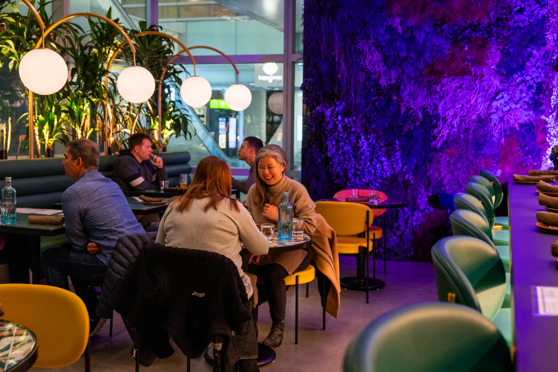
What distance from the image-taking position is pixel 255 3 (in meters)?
8.41

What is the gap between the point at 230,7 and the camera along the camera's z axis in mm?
8594

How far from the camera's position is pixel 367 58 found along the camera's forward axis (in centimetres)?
635

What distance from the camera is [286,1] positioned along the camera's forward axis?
813 cm

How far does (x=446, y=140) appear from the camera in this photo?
6216mm

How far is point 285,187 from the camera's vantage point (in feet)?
12.8

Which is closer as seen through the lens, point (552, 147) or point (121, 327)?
point (121, 327)

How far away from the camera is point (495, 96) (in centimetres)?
606

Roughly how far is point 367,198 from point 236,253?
273cm

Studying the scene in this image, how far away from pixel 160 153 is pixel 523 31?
4.94 metres

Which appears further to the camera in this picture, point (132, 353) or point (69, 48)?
point (69, 48)

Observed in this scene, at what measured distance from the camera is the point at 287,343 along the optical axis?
392 centimetres

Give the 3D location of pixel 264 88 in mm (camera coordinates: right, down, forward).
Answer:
(-232, -1537, 8504)

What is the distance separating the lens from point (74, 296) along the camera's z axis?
6.52 ft

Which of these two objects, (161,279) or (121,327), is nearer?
(161,279)

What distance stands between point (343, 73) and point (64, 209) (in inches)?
154

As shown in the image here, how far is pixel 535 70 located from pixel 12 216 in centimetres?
542

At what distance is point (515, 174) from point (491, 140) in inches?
19.4

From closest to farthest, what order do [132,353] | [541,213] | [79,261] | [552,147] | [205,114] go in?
[541,213]
[132,353]
[79,261]
[552,147]
[205,114]

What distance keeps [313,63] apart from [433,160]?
187 centimetres

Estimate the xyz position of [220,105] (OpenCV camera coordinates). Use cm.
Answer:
(-97, -133, 889)

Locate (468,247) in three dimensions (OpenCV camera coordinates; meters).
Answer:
(0.66, 0.21, 1.86)

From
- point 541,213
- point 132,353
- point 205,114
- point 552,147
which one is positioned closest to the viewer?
point 541,213
